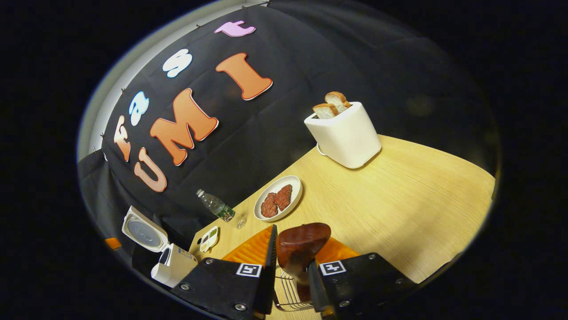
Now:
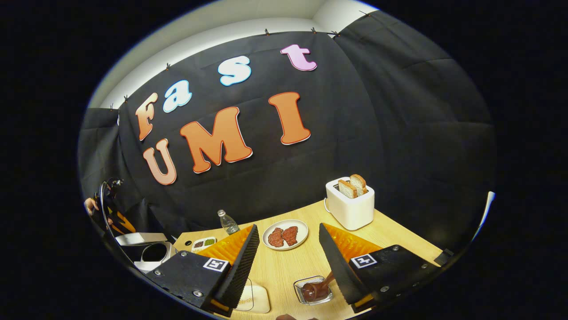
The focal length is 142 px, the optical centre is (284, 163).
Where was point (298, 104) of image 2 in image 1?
[248, 60]
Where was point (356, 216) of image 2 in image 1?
[352, 144]
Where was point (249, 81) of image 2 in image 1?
[193, 64]
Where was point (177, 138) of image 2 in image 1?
[151, 141]
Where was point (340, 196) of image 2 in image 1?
[318, 122]
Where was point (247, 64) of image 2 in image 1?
[187, 53]
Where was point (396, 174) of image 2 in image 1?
[391, 101]
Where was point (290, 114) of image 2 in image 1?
[242, 72]
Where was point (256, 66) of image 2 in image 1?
[195, 50]
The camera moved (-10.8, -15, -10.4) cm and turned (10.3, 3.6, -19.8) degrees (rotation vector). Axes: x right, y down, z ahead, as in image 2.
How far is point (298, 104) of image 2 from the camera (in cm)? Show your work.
In image 1: (248, 60)
Lens distortion: too large to triangulate
Depth by eye ~ 69.5 cm
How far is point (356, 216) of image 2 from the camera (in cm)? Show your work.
In image 1: (352, 144)
Lens distortion: too large to triangulate
Depth by eye ~ 41.0 cm
